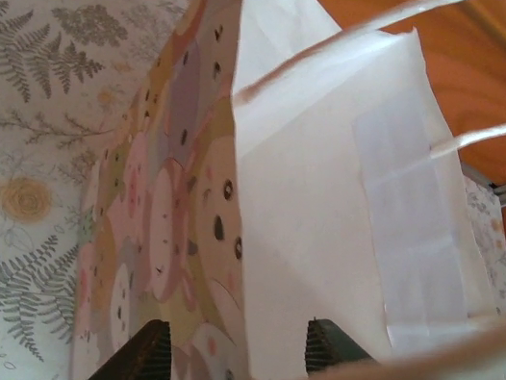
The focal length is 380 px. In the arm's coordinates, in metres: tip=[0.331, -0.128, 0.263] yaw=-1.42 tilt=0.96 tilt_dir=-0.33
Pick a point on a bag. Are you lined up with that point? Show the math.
Bag: at (169, 217)
Spot straight below the gripper: (68, 344)
Gap right in the image ≈ -0.006 m, ignoring height (the point only appears right of the landing spot because of the viewpoint)
Gap up in the image ≈ 0.041 m
Image right, in the arm's axes = (cos(yaw), sin(yaw)) = (cos(-1.42), sin(-1.42)) = (0.150, -0.989)
Image up, in the arm's axes = (-sin(yaw), cos(yaw)) = (0.989, 0.150)
Move = gap right * image right + gap up * image up = -0.006 * (0.150, -0.989) + 0.041 * (0.989, 0.150) = (0.040, 0.012) m
New position = tip + move = (0.331, -0.128) + (0.040, 0.012) = (0.371, -0.116) m
Length of the move = sqrt(0.040^2 + 0.012^2) = 0.042 m
Lined up (within 0.02 m)? 0.042 >= 0.02, so no
